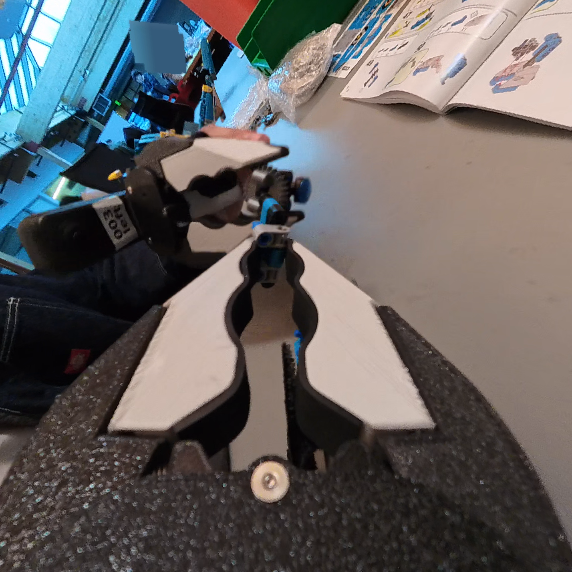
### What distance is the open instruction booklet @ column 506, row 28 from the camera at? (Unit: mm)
around 216 mm

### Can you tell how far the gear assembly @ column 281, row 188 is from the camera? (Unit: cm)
around 17.7 cm

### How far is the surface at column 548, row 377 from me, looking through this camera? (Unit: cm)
around 12.8 cm

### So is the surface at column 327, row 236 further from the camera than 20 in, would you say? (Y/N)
N

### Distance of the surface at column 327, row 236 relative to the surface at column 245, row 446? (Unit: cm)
around 17.6 cm

